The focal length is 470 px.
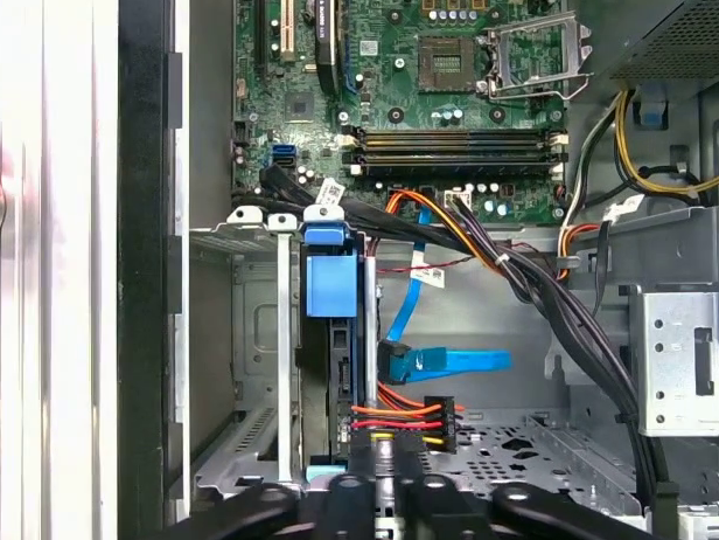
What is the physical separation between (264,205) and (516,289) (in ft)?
0.546

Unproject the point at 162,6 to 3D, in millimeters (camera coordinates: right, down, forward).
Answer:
(-80, -107, 186)

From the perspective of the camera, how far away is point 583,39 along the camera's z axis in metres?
0.322

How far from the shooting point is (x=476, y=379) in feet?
1.168

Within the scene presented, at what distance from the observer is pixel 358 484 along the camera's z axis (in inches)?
4.49

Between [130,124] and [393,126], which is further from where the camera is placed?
[393,126]

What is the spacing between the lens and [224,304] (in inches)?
13.00

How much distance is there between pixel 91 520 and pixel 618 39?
51.0 cm

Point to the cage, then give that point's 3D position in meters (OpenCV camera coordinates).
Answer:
(251, 339), at (-0.083, 0.053, 0.355)

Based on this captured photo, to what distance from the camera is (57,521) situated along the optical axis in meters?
0.357

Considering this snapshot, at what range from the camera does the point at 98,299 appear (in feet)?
1.183

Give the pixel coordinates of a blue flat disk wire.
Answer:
(451, 364)

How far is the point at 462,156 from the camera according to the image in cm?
33.9

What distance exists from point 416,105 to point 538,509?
0.300 metres

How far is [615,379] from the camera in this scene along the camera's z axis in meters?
0.228

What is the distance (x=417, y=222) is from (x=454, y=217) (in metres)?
0.027

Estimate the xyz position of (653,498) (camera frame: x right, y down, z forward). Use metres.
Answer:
(0.128, 0.100, 0.201)

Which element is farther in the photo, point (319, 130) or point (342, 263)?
point (319, 130)

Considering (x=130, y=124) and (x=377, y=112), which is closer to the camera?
(x=130, y=124)
